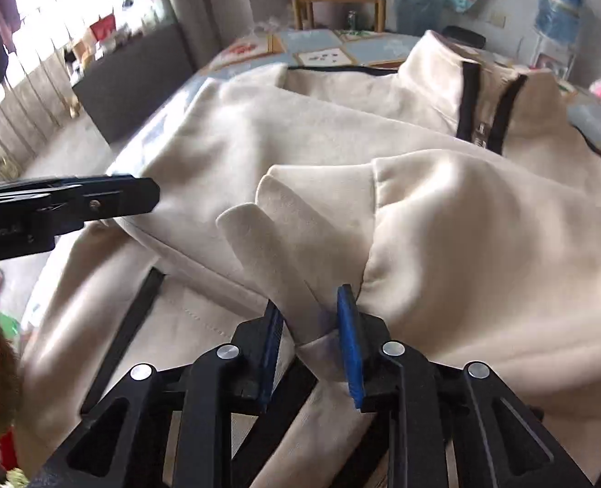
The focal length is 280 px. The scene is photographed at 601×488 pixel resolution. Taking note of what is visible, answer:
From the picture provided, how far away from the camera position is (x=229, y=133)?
19.5cm

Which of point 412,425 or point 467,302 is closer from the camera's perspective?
point 412,425

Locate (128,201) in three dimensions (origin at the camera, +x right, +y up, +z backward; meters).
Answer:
(-0.092, 0.021, -0.129)

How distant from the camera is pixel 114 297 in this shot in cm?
15.8

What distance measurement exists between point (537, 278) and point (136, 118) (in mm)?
1480

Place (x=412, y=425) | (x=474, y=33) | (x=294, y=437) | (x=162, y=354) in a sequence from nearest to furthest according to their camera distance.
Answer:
(x=412, y=425), (x=294, y=437), (x=162, y=354), (x=474, y=33)

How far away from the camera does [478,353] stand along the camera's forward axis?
0.10 m

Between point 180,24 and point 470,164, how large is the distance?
141.9 cm

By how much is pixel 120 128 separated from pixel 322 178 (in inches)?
53.67

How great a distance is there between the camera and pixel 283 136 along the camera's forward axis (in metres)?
0.19

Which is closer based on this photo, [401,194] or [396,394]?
[396,394]

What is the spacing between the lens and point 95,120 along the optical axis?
94.5cm

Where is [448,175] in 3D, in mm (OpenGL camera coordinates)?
(76, 34, -128)

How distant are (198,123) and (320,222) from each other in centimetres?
15.3

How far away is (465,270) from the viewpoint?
0.12 m

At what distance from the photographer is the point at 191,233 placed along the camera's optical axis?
0.502 feet

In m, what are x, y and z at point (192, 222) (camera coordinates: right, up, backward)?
(-0.063, 0.012, -0.157)

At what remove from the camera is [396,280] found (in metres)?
0.12

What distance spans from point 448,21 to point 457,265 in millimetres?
1714

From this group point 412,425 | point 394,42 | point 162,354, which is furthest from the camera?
point 394,42

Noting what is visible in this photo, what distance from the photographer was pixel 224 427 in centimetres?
5.3

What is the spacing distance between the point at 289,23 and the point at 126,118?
95.8 centimetres

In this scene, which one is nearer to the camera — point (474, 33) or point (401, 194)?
point (401, 194)
